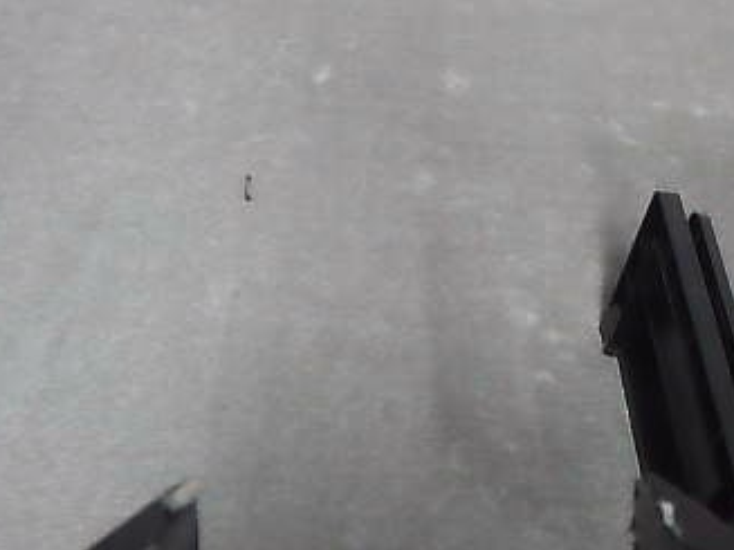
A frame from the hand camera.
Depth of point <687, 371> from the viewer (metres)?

About 0.311 metres.

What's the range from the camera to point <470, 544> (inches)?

About 13.3 inches.

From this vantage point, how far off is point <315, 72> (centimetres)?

About 49.2 centimetres.

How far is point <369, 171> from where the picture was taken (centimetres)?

About 45.1 centimetres.

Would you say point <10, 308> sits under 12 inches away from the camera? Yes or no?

No.

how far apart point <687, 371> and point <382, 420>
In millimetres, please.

About 111 millimetres.

